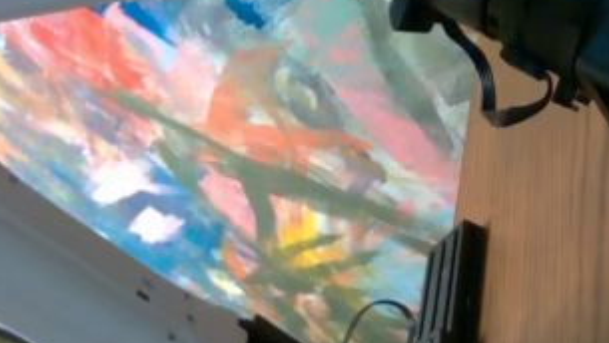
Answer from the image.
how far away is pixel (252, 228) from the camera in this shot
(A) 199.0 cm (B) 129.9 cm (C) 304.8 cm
B
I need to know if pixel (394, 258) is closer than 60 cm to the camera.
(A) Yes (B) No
B
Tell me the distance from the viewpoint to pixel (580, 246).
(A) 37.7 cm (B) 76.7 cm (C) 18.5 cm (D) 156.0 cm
A
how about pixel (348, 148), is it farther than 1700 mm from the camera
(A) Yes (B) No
B
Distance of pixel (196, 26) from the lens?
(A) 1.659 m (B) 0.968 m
B
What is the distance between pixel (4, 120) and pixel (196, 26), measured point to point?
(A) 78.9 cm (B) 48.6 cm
B
